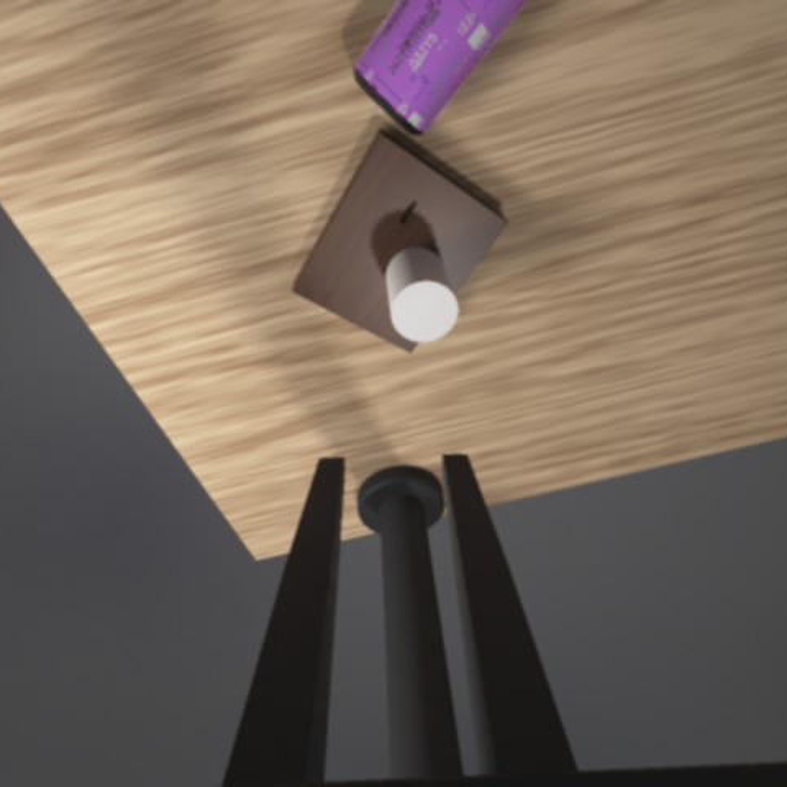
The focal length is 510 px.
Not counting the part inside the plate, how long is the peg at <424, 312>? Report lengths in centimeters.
Around 6 cm.

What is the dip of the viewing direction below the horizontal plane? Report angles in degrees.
Around 54 degrees.

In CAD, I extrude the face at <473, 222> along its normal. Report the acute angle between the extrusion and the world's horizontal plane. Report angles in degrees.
Around 90 degrees.

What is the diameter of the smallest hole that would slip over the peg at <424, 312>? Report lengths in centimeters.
Around 4 cm.

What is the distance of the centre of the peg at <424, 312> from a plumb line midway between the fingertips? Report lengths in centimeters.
Around 7 cm.

